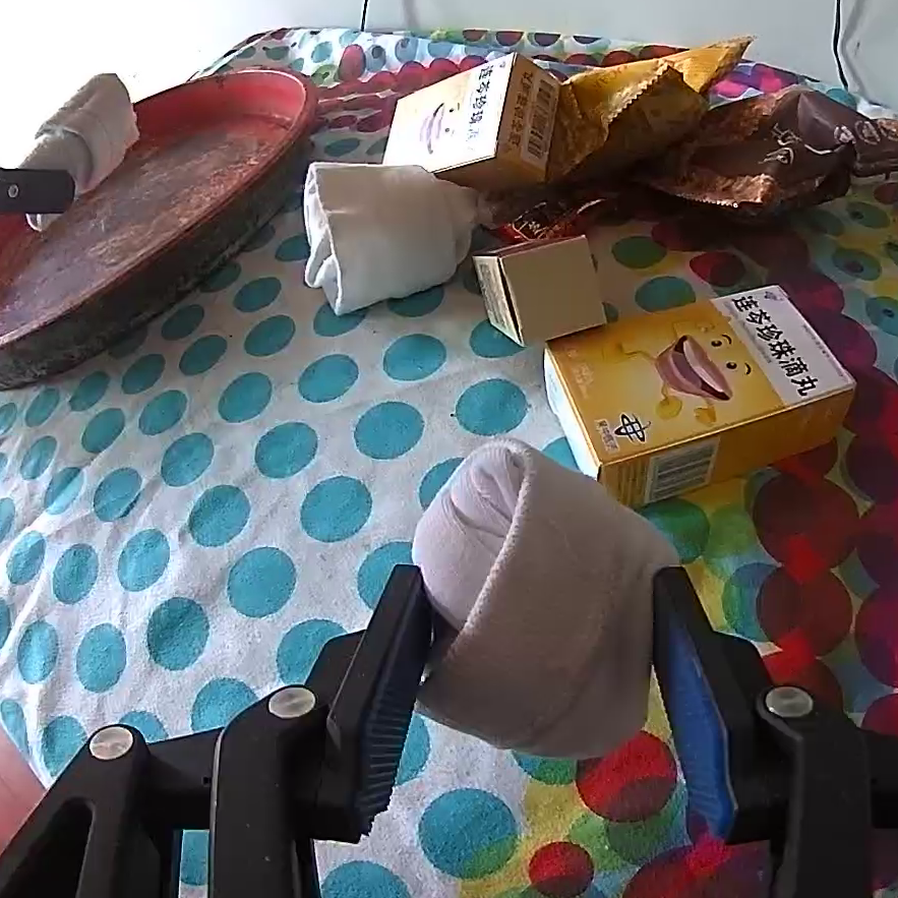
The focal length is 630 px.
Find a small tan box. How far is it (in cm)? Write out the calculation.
Position in the image: (546, 287)
Endpoints: (528, 240), (552, 339)
Size in the image = sqrt((552 - 528)^2 + (339 - 240)^2) = 102 px
Physical size: about 3.1 cm
Distance from the camera = focal length * physical size / size in the image = 630 * 3.1 / 102 = 19.1 cm
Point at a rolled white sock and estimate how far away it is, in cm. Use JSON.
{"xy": [539, 600], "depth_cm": 10.4}
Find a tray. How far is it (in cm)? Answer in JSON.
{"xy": [132, 242], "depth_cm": 32.0}
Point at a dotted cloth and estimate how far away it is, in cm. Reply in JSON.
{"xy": [232, 467], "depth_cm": 21.0}
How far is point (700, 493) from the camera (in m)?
0.190
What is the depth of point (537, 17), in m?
0.411
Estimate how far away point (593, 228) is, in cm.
28.1
